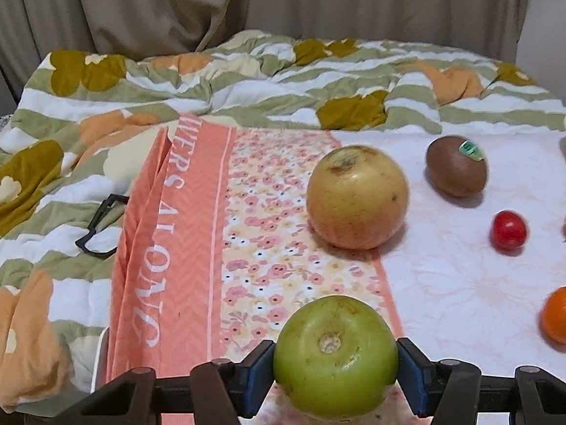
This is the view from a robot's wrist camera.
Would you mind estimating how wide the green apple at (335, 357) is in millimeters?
Somewhere near 46 millimetres.

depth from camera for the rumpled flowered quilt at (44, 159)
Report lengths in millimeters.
Roughly 598 millimetres.

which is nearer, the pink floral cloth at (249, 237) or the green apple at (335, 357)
I'd say the green apple.

